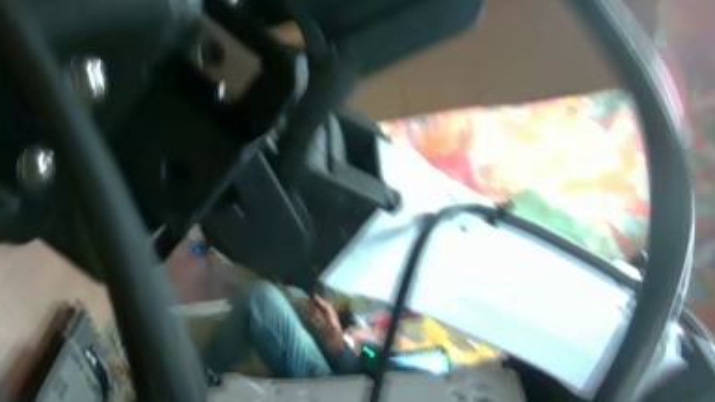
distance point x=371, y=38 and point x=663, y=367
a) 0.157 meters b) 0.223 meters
b) 0.223 meters
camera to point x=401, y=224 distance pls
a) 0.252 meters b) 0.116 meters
a) 0.252 meters
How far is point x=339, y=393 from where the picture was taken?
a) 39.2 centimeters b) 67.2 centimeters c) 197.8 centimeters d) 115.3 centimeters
a) 39.2 centimeters
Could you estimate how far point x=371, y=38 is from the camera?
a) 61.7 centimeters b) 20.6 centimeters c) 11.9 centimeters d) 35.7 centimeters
b) 20.6 centimeters
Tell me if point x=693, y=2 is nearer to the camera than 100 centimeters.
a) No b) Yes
a) No
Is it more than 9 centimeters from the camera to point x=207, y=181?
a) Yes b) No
a) Yes
